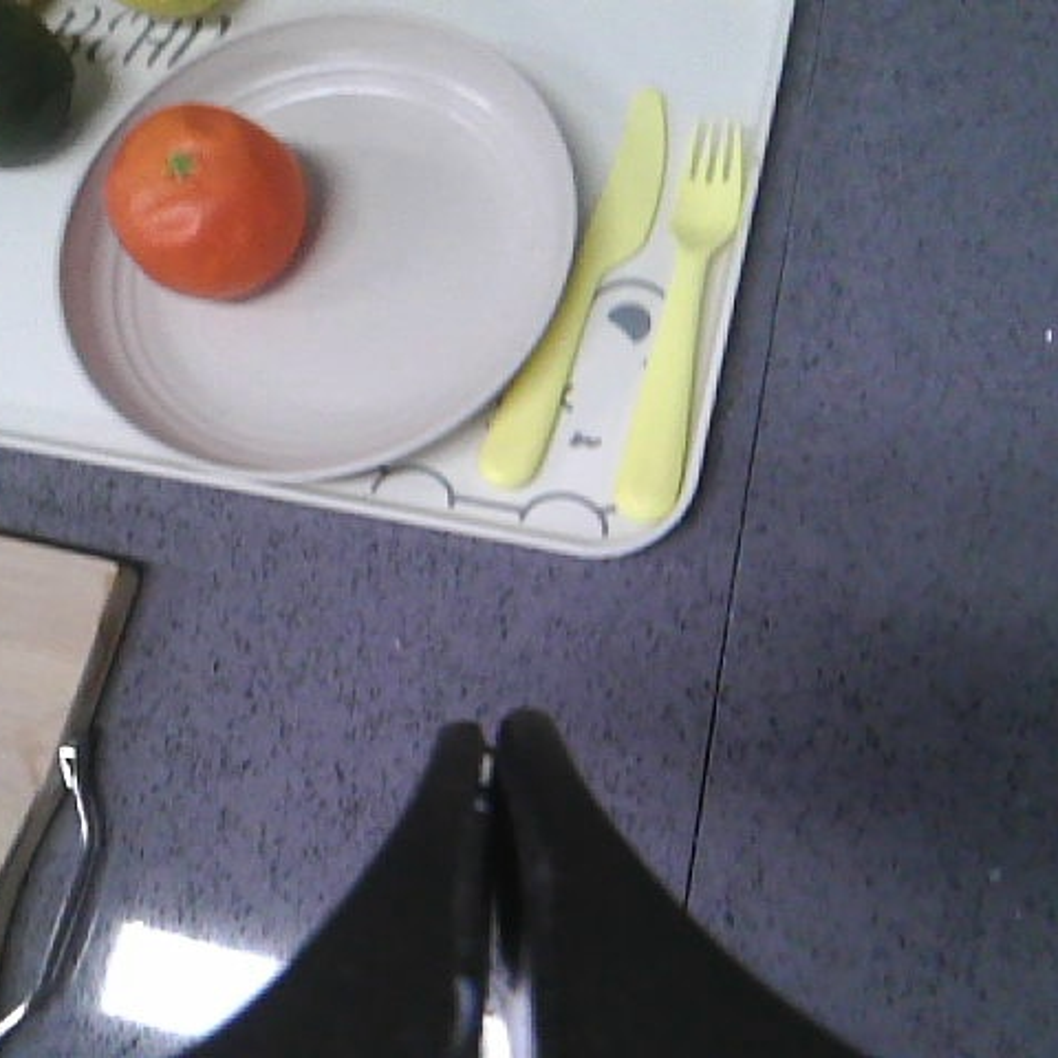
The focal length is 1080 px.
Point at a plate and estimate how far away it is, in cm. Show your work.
Location: (419, 292)
Opposite edges: (82, 365), (556, 128)
Size in the image = sqrt((556 - 82)^2 + (365 - 128)^2) = 530 px
Physical size: about 19.8 cm
Depth = focal length * physical size / size in the image = 1080 * 19.8 / 530 = 40.3 cm
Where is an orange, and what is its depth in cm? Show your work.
Location: (203, 188)
Opposite edges: (159, 281), (253, 125)
Size in the image = sqrt((253 - 159)^2 + (281 - 125)^2) = 182 px
Physical size: about 6.5 cm
Depth = focal length * physical size / size in the image = 1080 * 6.5 / 182 = 38.6 cm
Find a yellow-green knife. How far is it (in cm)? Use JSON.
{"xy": [523, 424], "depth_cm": 38.6}
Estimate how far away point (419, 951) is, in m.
0.072
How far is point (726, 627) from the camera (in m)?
0.366
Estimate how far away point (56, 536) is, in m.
0.411
